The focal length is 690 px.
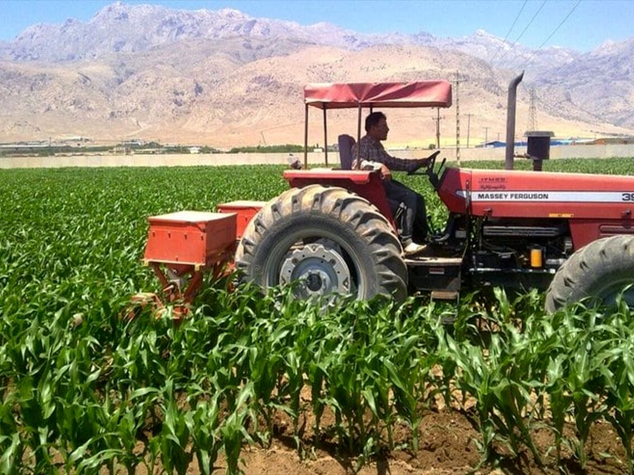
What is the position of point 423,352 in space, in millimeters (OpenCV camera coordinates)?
(675, 730, 4416)

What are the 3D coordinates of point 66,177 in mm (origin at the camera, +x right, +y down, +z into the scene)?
(-13052, -3116, 35953)

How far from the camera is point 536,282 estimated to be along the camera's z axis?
6154 mm

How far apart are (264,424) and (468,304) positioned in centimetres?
238

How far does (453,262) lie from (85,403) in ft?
11.2

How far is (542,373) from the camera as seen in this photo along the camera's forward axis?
4.17 m

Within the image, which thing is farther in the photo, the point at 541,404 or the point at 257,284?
the point at 257,284

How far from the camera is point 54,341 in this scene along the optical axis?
4.66 metres

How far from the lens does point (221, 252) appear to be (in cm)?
658

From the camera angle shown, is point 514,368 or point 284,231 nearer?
point 514,368

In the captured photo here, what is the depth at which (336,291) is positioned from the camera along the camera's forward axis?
5856mm

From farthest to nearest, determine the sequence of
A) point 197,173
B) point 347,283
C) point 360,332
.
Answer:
point 197,173 > point 347,283 > point 360,332

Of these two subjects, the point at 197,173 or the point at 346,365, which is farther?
the point at 197,173

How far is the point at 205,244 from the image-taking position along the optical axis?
20.0 feet

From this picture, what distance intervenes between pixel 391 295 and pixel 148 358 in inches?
84.0

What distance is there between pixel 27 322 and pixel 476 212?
154 inches

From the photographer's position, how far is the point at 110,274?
7.49m

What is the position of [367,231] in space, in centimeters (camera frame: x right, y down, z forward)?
(42, -5, 580)

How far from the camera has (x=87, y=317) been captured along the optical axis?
518cm

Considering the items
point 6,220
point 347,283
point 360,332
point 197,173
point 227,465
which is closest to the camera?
point 227,465

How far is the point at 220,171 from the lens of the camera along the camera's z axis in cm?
4212

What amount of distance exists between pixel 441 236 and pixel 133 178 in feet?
95.0

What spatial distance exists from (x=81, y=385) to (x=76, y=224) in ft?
29.1
